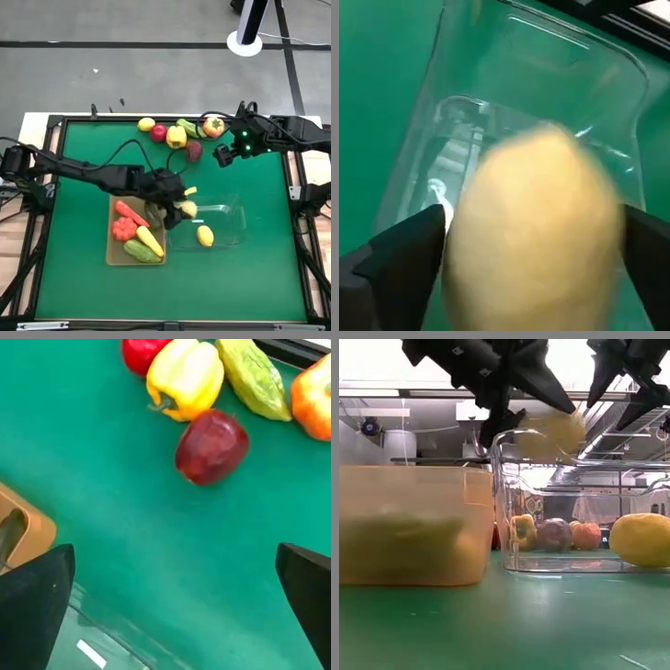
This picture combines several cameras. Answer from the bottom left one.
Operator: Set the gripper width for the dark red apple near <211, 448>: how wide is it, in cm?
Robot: Probably around 7 centimetres.
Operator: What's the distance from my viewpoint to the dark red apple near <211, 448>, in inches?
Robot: Its depth is about 11 inches.
